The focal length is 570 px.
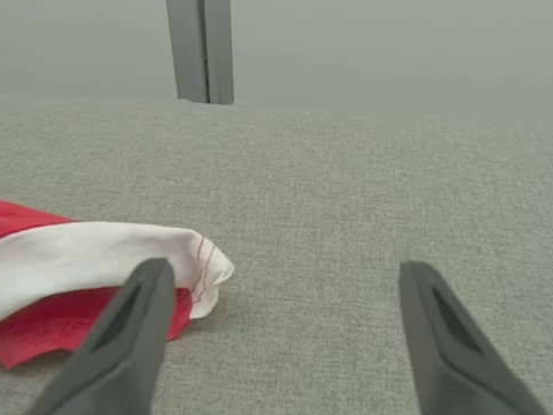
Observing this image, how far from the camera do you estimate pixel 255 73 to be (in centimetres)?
71.9

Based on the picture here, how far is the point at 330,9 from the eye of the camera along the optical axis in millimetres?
667

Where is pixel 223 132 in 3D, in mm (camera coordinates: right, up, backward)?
(-36, 50, -383)

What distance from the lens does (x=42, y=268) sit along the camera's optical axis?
0.199 m

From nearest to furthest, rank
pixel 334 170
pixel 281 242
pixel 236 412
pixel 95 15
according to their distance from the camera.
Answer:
pixel 236 412
pixel 281 242
pixel 334 170
pixel 95 15

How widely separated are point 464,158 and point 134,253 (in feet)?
0.749

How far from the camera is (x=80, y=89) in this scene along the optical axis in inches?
29.42

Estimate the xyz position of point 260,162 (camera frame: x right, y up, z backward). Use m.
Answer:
(-0.010, 0.027, -0.339)

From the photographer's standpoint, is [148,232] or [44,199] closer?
[148,232]

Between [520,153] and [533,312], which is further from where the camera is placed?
[520,153]

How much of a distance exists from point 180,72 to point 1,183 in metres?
0.444

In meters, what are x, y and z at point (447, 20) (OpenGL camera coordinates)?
(0.193, 0.212, -0.658)

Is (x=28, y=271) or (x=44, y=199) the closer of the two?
(x=28, y=271)

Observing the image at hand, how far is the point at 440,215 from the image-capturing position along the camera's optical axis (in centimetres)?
29.6

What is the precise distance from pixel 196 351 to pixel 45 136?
21.8cm

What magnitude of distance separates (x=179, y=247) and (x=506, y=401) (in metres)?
0.152

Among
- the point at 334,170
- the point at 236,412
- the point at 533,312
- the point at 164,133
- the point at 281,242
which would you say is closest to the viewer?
the point at 236,412

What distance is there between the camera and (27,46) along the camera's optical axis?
725 mm

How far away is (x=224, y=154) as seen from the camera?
1.148 ft

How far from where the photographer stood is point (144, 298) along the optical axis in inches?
3.68

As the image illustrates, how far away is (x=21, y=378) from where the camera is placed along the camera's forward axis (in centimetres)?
20.5

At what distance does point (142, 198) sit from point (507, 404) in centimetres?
25.2

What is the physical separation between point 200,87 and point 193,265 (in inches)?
21.89
